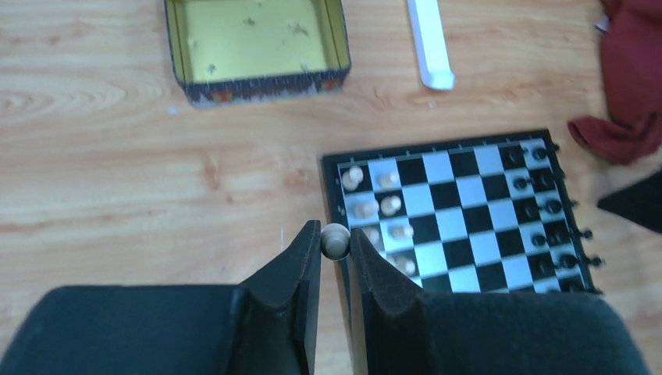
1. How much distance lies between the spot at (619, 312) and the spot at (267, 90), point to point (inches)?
18.9 in
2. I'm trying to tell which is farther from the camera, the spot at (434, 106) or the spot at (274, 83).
the spot at (434, 106)
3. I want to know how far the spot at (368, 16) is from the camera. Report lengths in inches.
16.2 in
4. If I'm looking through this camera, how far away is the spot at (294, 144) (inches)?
14.3 in
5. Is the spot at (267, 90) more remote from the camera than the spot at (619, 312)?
no
